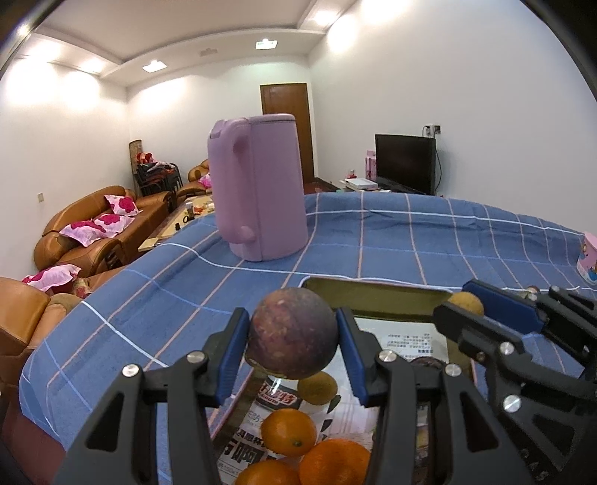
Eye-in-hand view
Width of the big purple-brown fruit at <293, 332> greater than 2 cm? (Y/N)
Answer:
Y
how far away is the blue checked cloth at <160, 309> from the camera in this shot
Measure in cm.
Answer:
24.2 cm
How far does the camera sit from the big purple-brown fruit at <293, 332> in cm?
Answer:
9.5 cm
